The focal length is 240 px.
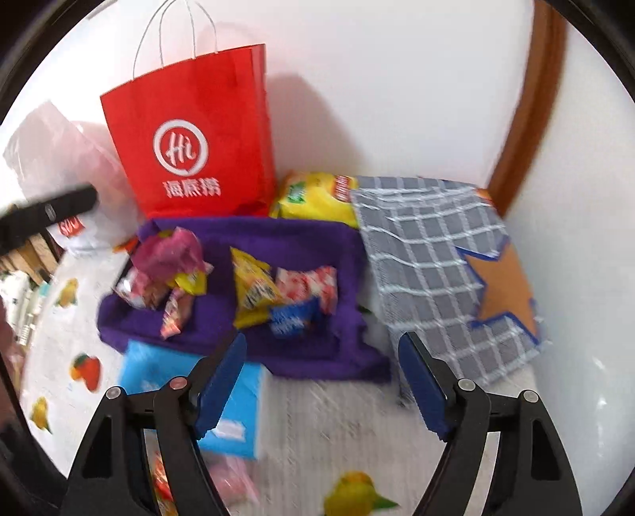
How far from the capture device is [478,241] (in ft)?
1.080

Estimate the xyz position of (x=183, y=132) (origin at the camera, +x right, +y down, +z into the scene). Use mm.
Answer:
(-171, -169, 230)

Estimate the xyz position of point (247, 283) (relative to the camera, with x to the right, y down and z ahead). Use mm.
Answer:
(-81, 15, 256)

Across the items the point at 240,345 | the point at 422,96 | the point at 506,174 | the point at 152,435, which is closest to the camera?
the point at 240,345

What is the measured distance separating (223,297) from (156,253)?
0.103 meters

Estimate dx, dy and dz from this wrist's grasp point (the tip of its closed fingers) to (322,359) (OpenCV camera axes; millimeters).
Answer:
(-1, 61, 123)

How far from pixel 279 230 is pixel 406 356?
281 millimetres

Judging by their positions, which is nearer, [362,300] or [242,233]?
[362,300]

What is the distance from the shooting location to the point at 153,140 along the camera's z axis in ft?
0.750

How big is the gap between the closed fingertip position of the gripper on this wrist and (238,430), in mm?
120

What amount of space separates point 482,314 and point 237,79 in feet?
1.342

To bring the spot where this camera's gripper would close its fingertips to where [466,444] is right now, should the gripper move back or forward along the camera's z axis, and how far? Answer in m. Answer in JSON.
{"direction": "back", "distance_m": 0.085}

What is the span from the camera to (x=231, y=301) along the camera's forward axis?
0.290 metres

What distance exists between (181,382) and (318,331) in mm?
210

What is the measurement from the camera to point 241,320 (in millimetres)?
268

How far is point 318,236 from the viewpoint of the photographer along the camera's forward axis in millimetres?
341

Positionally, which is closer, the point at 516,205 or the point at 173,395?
the point at 173,395

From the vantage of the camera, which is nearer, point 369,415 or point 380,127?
point 369,415

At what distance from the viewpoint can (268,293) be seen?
0.838 ft

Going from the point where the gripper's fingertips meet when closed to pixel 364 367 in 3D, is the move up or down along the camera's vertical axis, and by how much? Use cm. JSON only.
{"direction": "down", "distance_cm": 6.1}

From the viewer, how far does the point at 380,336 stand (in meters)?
0.279

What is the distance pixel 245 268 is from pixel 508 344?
0.346 meters

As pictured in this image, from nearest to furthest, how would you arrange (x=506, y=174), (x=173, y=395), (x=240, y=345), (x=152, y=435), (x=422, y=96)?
(x=173, y=395), (x=240, y=345), (x=152, y=435), (x=422, y=96), (x=506, y=174)

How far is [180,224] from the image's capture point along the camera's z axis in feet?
1.100

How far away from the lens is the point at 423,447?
195 mm

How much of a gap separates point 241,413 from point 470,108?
0.552 metres

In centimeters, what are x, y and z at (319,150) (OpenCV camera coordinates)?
(-0.6, -20.9, 39.2)
